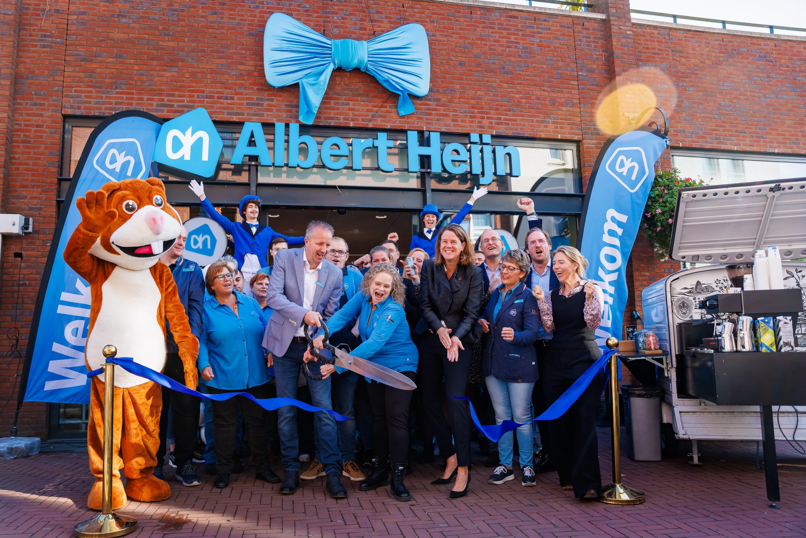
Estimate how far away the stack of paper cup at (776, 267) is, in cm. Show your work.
Edge pixels: (773, 245), (777, 289)
Real size ≈ 33.6 cm
Size in pixels = √((777 - 773)² + (289 - 245)²) = 44 px
Focal length ≈ 550 px
Depth = focal length × real size / size in pixels = 550 × 33.6 / 44 = 420.0 cm
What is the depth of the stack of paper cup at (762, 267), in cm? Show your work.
Edge pixels: (759, 249), (762, 289)
Real size ≈ 31.8 cm
Size in pixels = √((762 - 759)² + (289 - 249)²) = 40 px
Depth = focal length × real size / size in pixels = 550 × 31.8 / 40 = 437.2 cm
